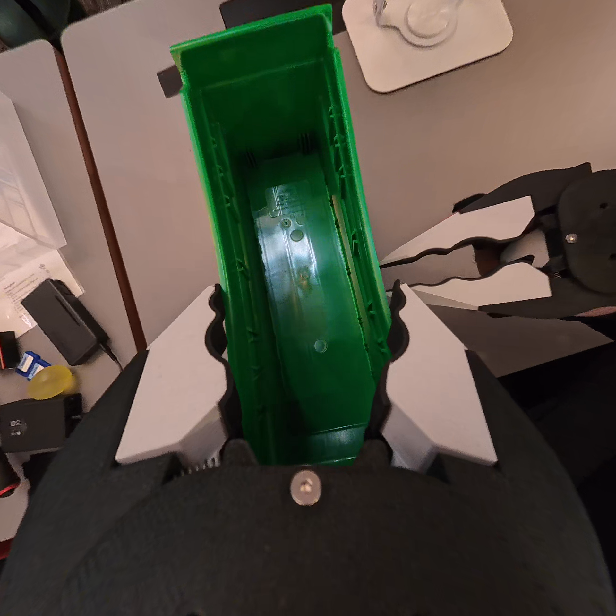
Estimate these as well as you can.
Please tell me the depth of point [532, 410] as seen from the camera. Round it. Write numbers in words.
Thirty-eight centimetres

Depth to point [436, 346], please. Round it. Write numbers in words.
Nine centimetres

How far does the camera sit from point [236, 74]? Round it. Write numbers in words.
Eighteen centimetres

